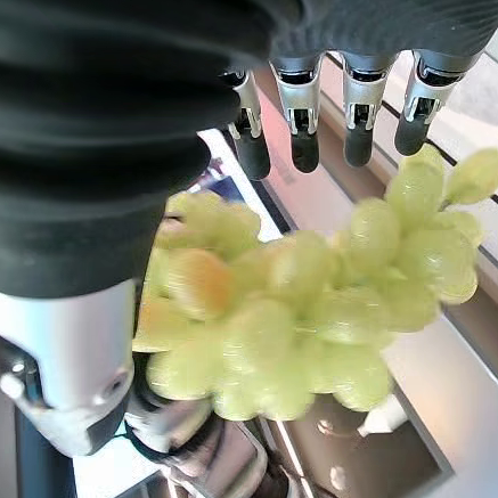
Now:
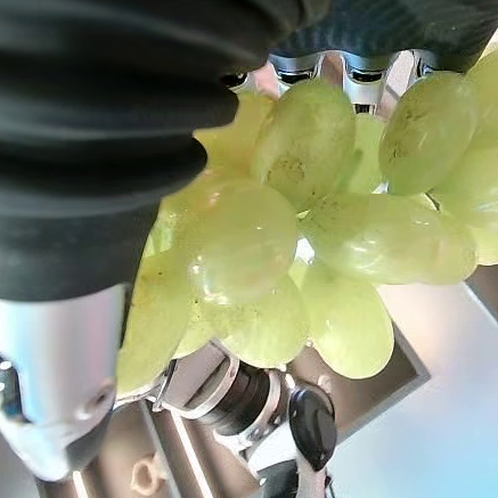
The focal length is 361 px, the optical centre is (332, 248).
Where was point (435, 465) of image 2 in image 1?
out of view
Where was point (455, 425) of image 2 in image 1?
out of view
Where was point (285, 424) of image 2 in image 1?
out of view
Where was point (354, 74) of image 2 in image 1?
on the gripper
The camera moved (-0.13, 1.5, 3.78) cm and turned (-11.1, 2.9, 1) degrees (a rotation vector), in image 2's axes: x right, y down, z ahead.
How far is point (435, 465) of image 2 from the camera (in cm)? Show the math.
Same point in image 1: out of view, so can't triangulate
Depth by eye ≈ 98.1 cm
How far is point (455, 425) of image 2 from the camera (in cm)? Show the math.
Same point in image 1: out of view, so can't triangulate
Depth by eye ≈ 101.9 cm
